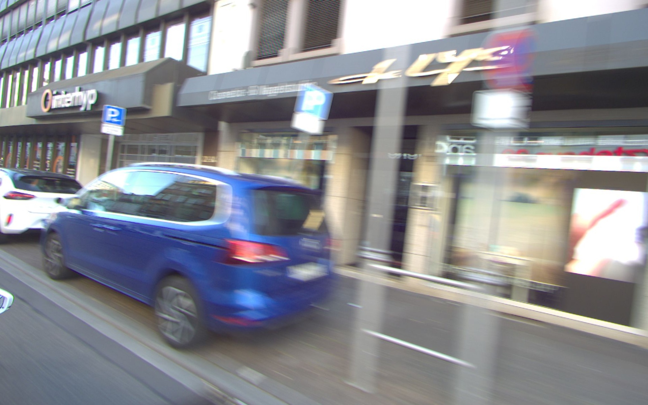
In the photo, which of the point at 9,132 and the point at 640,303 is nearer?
the point at 640,303

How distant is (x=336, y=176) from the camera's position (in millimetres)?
7031

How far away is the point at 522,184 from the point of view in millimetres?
5721

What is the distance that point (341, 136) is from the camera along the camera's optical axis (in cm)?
698

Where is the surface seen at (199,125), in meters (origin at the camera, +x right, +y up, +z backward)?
(-3.25, 2.14, -8.56)

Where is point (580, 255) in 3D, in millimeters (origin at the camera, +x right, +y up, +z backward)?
(3725, -622, -4868)

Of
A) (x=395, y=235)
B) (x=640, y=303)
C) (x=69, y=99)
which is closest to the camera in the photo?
(x=640, y=303)

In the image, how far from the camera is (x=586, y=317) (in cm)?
477

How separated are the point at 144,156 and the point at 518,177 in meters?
13.5

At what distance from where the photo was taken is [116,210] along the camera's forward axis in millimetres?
3834

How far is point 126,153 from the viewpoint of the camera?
14.5 metres

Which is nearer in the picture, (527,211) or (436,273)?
(527,211)

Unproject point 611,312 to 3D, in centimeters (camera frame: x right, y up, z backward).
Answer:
(395, -134, -460)

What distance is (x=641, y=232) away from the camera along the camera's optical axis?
450 centimetres

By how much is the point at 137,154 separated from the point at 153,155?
0.83 meters

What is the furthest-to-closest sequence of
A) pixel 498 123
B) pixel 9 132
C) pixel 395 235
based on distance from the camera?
pixel 9 132
pixel 395 235
pixel 498 123

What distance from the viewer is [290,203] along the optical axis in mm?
3329

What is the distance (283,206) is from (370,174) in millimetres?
4882

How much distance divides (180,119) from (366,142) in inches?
179

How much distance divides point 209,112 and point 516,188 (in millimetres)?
6559

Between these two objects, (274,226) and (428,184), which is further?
(428,184)

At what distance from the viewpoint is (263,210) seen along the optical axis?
307 cm

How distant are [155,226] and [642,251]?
6.09 m
